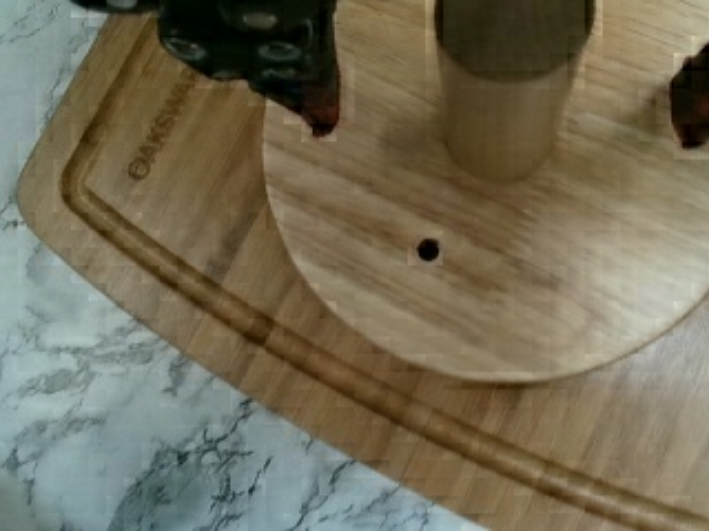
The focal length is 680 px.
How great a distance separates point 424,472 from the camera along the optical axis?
20.8 centimetres

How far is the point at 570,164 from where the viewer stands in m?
0.19

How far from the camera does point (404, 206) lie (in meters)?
0.20

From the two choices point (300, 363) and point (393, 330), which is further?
point (300, 363)

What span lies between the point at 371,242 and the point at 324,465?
8.2 centimetres

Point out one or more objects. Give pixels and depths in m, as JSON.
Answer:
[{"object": "upright wooden knob", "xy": [508, 100], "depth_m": 0.138}]

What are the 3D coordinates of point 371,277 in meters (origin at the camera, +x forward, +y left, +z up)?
(0.195, -0.005, -0.003)

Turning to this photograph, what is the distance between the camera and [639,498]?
198 mm

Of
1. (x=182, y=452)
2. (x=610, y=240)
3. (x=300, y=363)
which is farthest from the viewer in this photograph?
(x=182, y=452)

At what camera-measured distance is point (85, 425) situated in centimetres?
24.8

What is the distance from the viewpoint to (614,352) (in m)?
0.18

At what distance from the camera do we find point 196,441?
0.786 feet

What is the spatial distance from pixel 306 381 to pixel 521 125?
0.11m

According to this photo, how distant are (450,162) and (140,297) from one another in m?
0.11

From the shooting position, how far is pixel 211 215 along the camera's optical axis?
23.2 cm

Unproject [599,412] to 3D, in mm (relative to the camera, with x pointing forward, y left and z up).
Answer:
(203, -73, -44)

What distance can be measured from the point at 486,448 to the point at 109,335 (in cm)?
13.9

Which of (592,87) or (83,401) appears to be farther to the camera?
(83,401)
